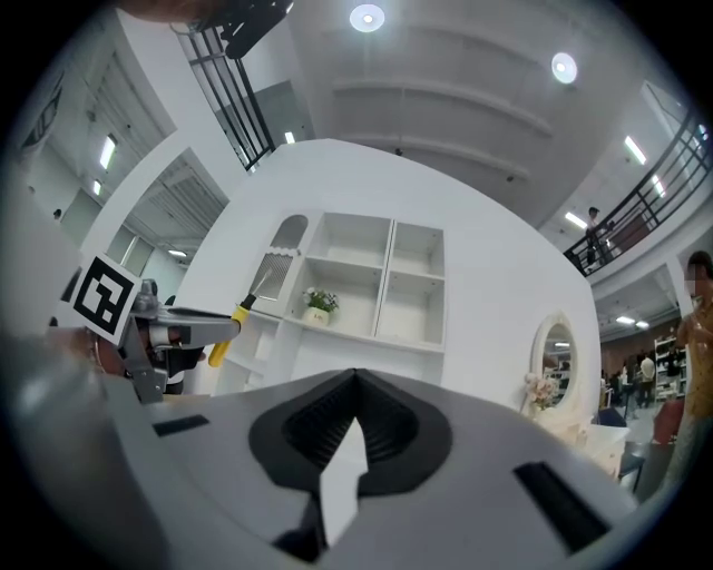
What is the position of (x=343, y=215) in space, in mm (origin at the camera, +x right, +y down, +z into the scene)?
(-91, -399, 900)

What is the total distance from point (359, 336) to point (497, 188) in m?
5.93

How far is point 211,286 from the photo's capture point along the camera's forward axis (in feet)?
3.38

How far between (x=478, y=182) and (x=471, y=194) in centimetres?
407.2

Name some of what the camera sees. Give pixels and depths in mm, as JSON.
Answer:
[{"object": "screwdriver", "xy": [217, 355], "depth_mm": 170}]

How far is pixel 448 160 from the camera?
11.925ft

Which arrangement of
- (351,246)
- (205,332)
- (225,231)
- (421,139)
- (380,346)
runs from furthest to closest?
1. (421,139)
2. (225,231)
3. (351,246)
4. (380,346)
5. (205,332)

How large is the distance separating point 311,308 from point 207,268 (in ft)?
3.68

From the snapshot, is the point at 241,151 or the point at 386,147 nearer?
the point at 241,151

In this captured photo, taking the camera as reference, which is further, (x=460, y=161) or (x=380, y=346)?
(x=460, y=161)

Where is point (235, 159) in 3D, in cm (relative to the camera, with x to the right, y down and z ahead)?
(-139.8, -142.4, 136.1)

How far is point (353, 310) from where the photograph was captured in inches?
36.62

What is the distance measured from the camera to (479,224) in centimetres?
113.3

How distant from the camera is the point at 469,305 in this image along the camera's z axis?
893 mm

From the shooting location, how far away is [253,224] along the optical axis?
4.056 feet

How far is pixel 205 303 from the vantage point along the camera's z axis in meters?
0.98

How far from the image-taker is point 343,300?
37.57 inches

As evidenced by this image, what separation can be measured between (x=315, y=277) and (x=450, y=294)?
80.0 centimetres
